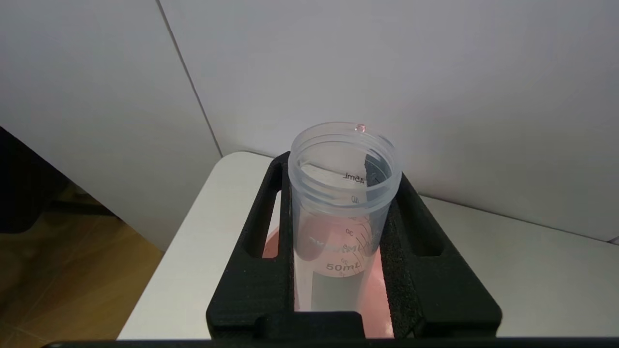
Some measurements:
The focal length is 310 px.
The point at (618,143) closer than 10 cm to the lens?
No.
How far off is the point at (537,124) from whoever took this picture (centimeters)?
20.7 cm.
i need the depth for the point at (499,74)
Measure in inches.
7.4 in.
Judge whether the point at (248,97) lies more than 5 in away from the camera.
Yes.
